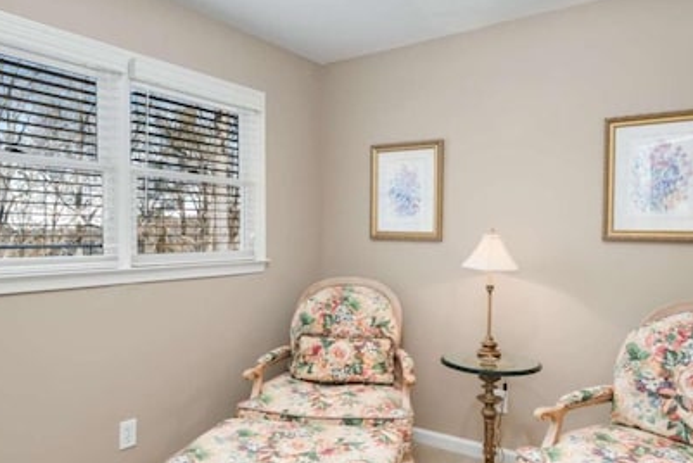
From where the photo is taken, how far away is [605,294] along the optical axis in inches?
103

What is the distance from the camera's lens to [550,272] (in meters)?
2.78

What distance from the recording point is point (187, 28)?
2793 mm

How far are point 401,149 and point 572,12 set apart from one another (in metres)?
1.18

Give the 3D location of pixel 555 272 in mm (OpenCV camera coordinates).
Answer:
(1117, 219, 2765)

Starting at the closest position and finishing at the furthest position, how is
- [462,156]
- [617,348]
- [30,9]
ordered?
[30,9] < [617,348] < [462,156]

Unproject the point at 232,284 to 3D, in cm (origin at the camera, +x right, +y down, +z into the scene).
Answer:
(-65, 31, 303)

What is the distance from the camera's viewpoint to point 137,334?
2.53 m

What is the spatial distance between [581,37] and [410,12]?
890 mm

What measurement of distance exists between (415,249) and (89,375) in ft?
6.23

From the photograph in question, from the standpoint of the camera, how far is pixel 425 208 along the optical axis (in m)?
3.22

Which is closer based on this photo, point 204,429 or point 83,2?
point 83,2

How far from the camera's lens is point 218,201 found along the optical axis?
10.1 ft

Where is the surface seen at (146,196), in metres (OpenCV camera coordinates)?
(-1.00, -0.17, 2.67)

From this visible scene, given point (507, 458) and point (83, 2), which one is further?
point (507, 458)

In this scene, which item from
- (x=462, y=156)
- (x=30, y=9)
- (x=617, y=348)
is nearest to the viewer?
(x=30, y=9)

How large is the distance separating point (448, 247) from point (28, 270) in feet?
7.01

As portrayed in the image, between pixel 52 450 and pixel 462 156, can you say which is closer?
pixel 52 450

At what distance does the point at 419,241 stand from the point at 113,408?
6.20ft

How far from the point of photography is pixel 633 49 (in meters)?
2.55

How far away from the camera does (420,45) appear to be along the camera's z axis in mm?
3252

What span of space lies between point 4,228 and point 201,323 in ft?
3.40

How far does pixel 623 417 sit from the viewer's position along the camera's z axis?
2.13m
